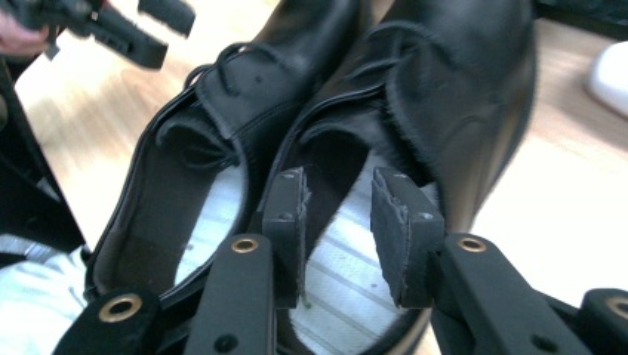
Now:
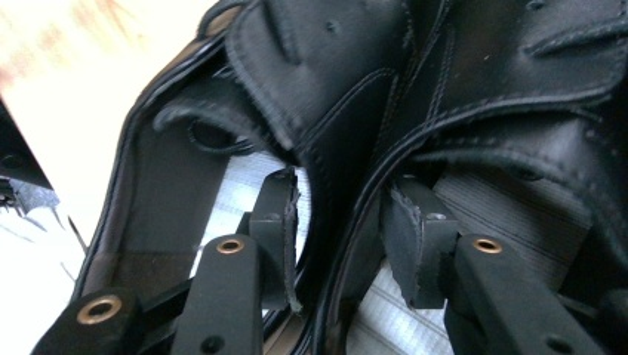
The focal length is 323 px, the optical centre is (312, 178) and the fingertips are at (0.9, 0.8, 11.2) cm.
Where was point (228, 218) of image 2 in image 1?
[210, 224]
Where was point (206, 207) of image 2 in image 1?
[194, 215]
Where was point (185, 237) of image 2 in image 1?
[176, 236]
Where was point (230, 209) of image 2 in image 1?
[211, 218]
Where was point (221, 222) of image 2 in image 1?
[204, 228]
